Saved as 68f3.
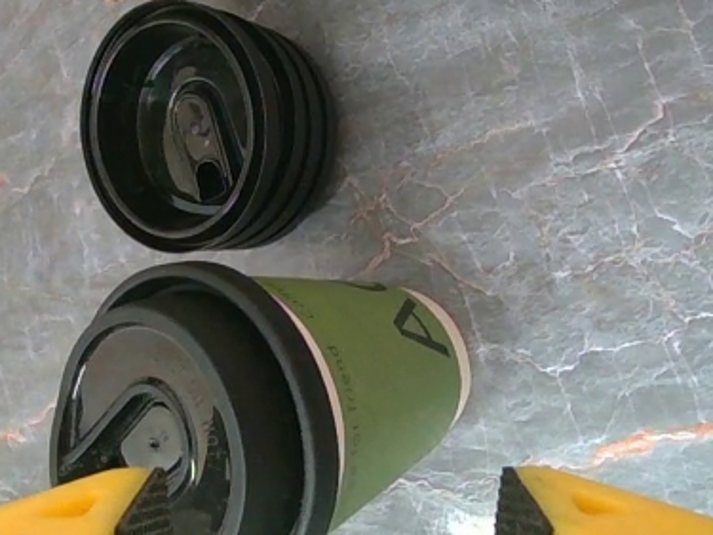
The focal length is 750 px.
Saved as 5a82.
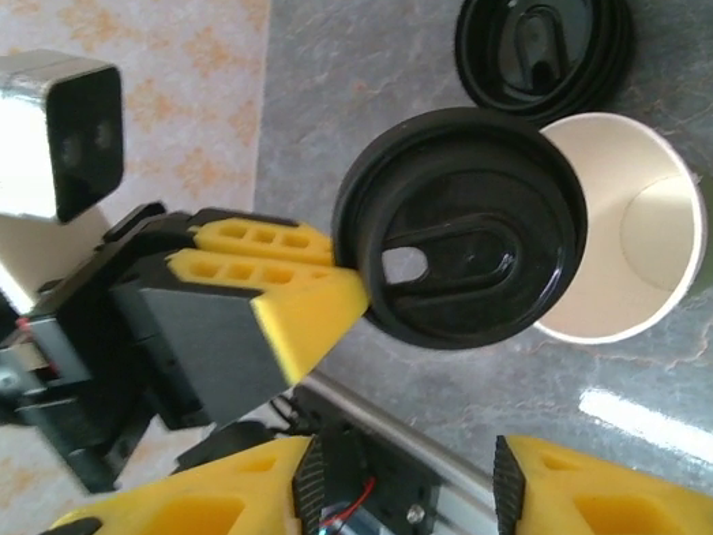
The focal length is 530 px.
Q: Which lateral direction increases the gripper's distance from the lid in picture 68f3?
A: Right
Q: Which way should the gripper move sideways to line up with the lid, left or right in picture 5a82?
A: Right
